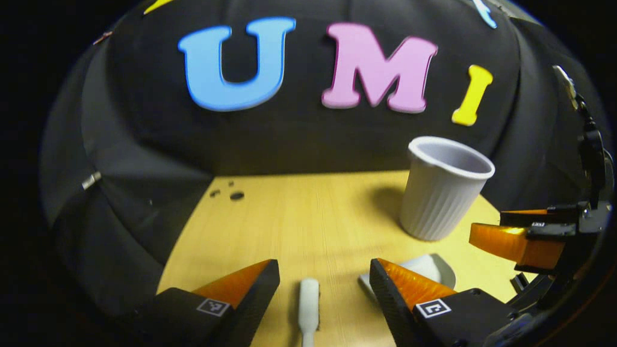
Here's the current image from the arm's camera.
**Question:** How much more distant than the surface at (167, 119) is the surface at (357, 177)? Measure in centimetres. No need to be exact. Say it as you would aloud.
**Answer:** nineteen centimetres

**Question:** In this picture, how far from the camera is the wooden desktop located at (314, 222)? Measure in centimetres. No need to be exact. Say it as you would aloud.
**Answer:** forty-four centimetres

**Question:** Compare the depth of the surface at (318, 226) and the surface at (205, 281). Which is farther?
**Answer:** the surface at (318, 226)

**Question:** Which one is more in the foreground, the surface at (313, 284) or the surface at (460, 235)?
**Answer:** the surface at (313, 284)

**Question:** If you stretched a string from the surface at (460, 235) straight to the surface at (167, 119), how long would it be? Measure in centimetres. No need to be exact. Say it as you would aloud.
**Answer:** eighty-seven centimetres

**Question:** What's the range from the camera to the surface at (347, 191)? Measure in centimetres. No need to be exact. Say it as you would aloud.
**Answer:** fifty-five centimetres

